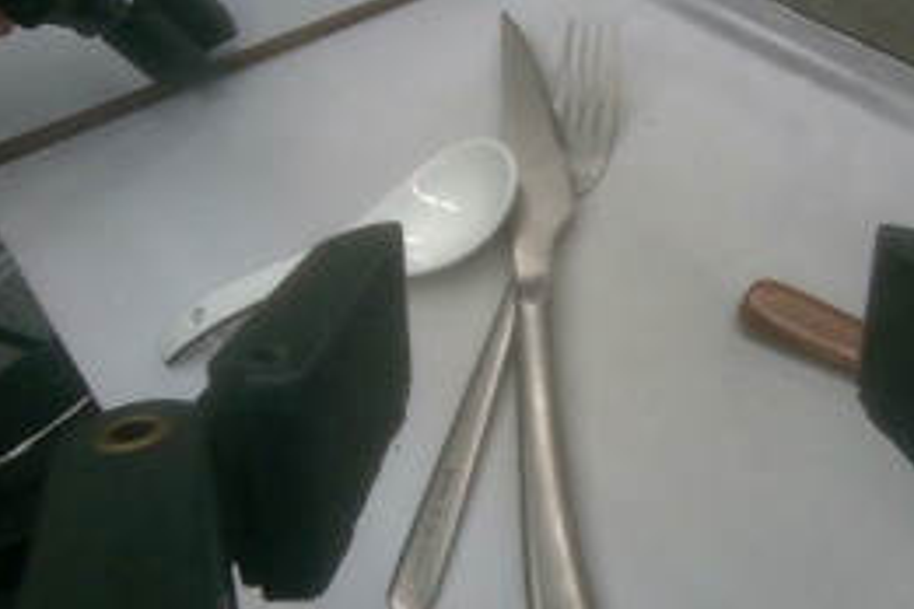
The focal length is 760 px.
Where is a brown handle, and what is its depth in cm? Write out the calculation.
Pixel: (782, 313)
Edges: (793, 349), (816, 298)
Size in pixels = √((816 − 793)² + (349 − 298)²) = 56 px
Physical size ≈ 1.6 cm
Distance from the camera = focal length × physical size / size in pixels = 760 × 1.6 / 56 = 21.7 cm
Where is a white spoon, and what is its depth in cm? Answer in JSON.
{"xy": [449, 201], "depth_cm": 24.8}
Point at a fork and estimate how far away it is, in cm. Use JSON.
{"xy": [586, 82], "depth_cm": 28.3}
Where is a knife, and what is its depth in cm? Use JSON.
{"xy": [558, 593], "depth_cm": 18.8}
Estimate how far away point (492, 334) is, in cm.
23.0
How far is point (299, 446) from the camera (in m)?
0.067
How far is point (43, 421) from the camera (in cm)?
36.3
